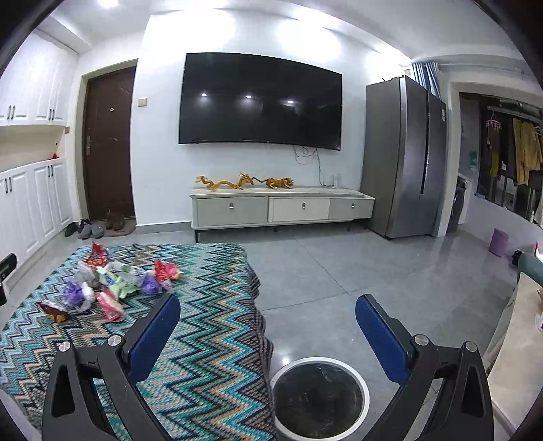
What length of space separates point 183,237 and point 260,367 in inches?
66.58

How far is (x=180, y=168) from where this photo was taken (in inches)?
65.67

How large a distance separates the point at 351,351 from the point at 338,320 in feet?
0.668

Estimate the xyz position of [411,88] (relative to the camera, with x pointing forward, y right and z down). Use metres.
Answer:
(1.287, 1.404, -1.460)

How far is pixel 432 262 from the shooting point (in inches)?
59.76

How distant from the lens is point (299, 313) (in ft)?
3.325

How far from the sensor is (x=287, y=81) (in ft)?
5.026

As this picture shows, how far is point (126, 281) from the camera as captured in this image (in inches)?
13.06

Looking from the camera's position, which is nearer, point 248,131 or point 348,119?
point 248,131

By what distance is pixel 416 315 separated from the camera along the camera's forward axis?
931mm

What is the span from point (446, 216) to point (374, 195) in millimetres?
1255

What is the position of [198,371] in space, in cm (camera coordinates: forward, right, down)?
(22.9, -9.6, 18.4)

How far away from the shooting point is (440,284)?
3.880 ft

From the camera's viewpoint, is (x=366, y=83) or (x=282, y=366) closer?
(x=282, y=366)

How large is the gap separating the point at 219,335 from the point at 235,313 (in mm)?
56

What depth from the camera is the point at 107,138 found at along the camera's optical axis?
1737mm

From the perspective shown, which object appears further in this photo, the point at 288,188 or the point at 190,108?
the point at 288,188

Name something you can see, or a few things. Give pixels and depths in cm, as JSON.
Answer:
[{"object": "wall TV", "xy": [262, 101], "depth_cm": 156.6}, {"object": "grey fridge", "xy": [404, 155], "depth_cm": 156.5}, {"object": "white TV cabinet", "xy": [282, 208], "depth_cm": 178.9}, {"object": "cloth", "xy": [203, 322], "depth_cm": 31.9}, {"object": "round white-rimmed bin", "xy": [320, 397], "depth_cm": 46.6}]
